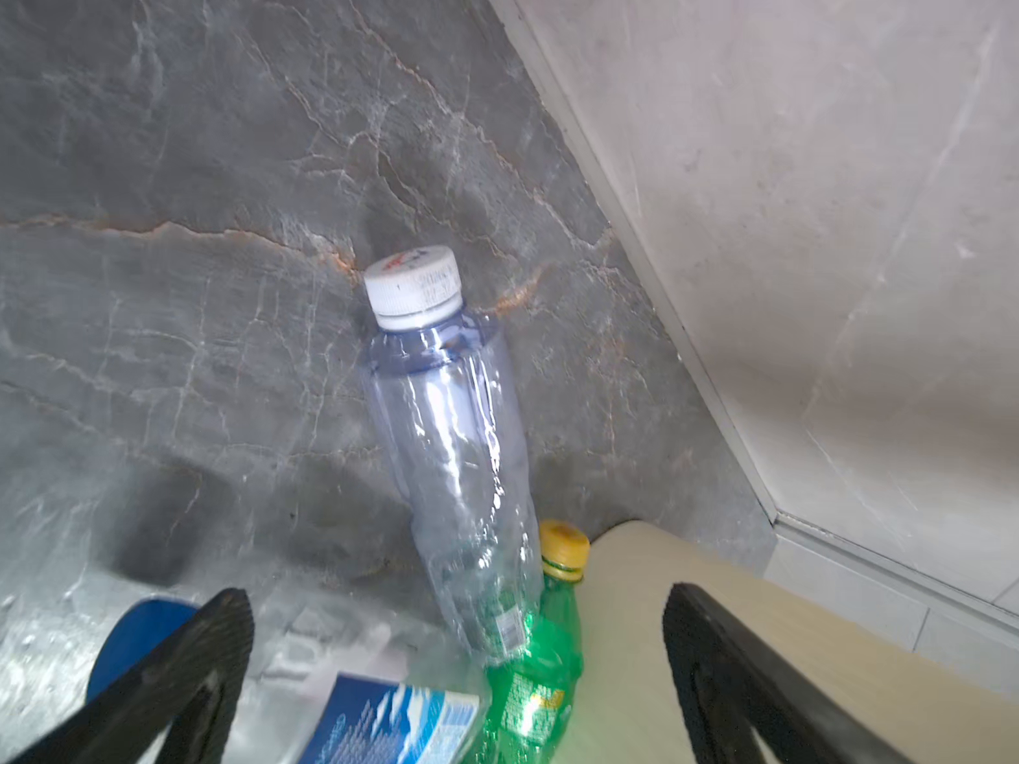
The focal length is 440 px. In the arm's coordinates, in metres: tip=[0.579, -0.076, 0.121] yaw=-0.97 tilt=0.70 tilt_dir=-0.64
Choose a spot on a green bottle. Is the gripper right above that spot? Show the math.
Green bottle: pixel (533, 682)
Where the gripper would land: (296, 454)
Offset right in the image ≈ 0.091 m
Offset up in the image ≈ -0.128 m
Image right, in the arm's axes = (cos(yaw), sin(yaw)) = (cos(-0.97), sin(-0.97)) = (0.565, -0.825)
Image up, in the arm's axes = (-sin(yaw), cos(yaw)) = (0.825, 0.565)
Move = offset right · image right + offset up · image up = 0.091 · (0.565, -0.825) + (-0.128) · (0.825, 0.565) = (-0.054, -0.147) m
Target = tip + move = (0.579, -0.076) + (-0.054, -0.147) = (0.525, -0.223) m
Distance to move = √((-0.054)² + (-0.147)²) = 0.157 m
Lined up (within 0.02 m)? 0.157 ≥ 0.02, so no
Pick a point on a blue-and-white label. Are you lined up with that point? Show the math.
Blue-and-white label: pixel (390, 730)
Where the gripper would land: (296, 454)
Offset right in the image ≈ 0.007 m
Offset up in the image ≈ -0.086 m
Image right, in the arm's axes = (cos(yaw), sin(yaw)) = (cos(-0.97), sin(-0.97)) = (0.565, -0.825)
Image up, in the arm's axes = (-sin(yaw), cos(yaw)) = (0.825, 0.565)
Move = offset right · image right + offset up · image up = 0.007 · (0.565, -0.825) + (-0.086) · (0.825, 0.565) = (-0.067, -0.054) m
Target = tip + move = (0.579, -0.076) + (-0.067, -0.054) = (0.512, -0.130) m
Distance to move = √((-0.067)² + (-0.054)²) = 0.086 m
Lined up (within 0.02 m)? 0.086 ≥ 0.02, so no
